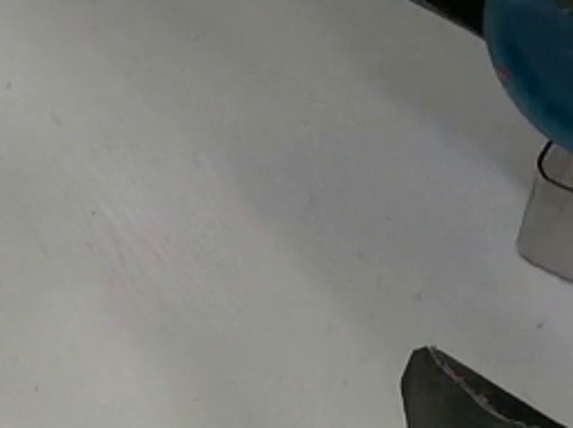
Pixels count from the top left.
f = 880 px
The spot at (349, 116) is 0.000 m above the tabletop.
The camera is 0.329 m above the tabletop.
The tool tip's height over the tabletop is 0.192 m.
